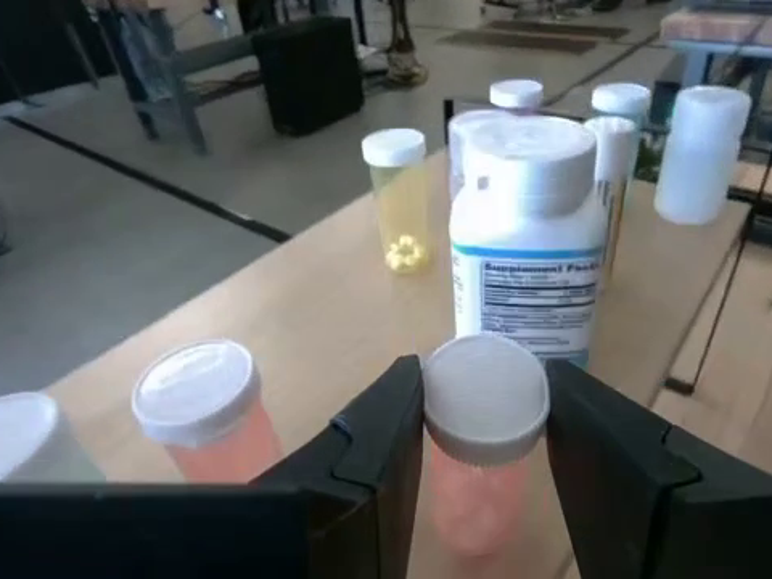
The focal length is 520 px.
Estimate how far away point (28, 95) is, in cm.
363.9
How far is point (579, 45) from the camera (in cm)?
421.1
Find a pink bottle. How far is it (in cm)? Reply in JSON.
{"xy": [200, 410], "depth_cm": 10.8}
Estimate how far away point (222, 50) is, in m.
2.901
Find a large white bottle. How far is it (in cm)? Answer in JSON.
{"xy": [528, 217], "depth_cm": 15.5}
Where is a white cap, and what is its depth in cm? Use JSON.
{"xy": [484, 378], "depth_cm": 10.3}
